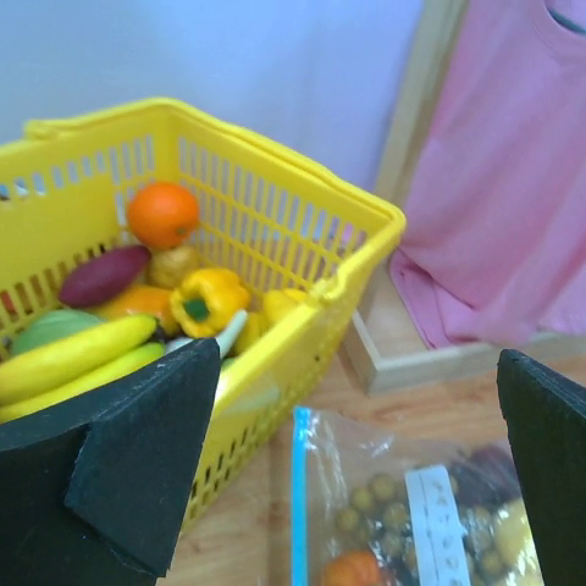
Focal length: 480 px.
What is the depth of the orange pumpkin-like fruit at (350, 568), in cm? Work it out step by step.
Real size ≈ 4.6 cm
Opposite edges: (325, 568), (380, 568)
Size in pixels = 380 - 325 = 55 px
Depth = focal length · real size / size in pixels = 480 · 4.6 / 55 = 40.1 cm
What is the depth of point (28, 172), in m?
0.419
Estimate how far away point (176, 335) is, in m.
0.521
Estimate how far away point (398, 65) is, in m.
0.656
